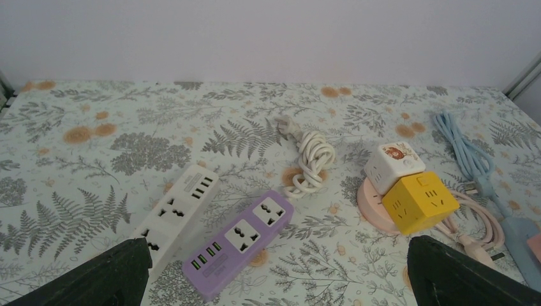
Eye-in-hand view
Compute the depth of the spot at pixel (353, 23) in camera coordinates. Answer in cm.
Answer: Maybe 53.8 cm.
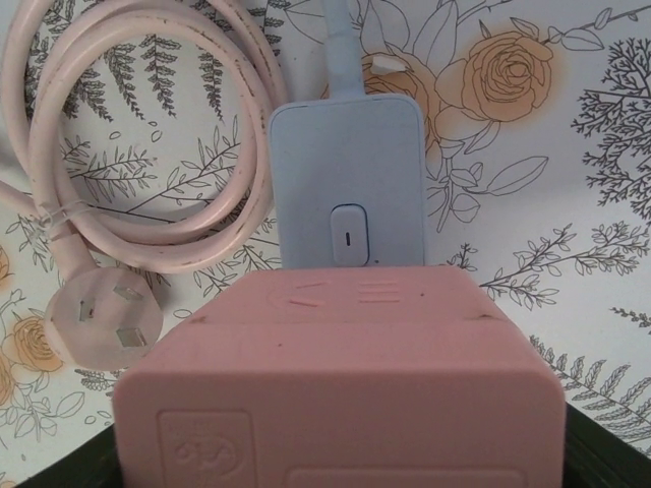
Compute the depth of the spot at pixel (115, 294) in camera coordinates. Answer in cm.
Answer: Maybe 15.5 cm.
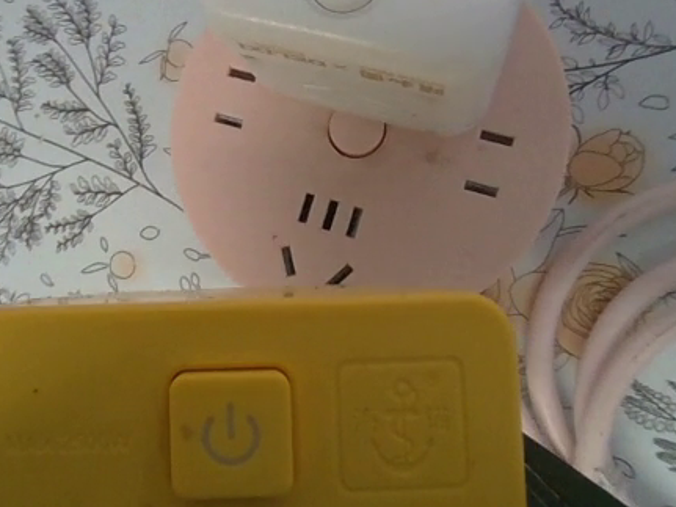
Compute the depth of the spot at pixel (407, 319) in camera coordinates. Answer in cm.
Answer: Maybe 6.8 cm.
